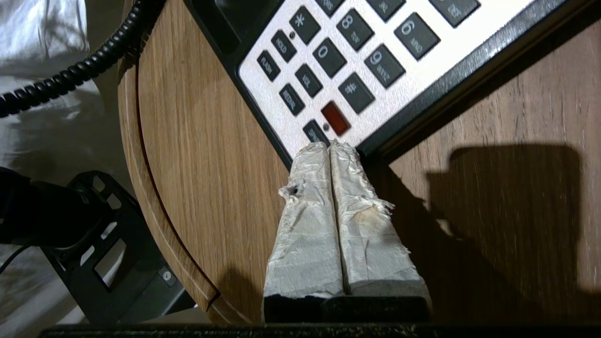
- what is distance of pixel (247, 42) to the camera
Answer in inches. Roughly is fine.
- Approx. 6 in
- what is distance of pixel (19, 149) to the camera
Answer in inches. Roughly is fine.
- Approx. 18 in
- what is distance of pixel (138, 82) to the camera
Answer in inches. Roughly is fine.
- Approx. 10 in
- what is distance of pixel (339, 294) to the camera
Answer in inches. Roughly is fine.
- Approx. 3 in
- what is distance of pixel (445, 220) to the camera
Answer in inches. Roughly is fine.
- Approx. 6 in
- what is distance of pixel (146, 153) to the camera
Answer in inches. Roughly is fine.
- Approx. 10 in
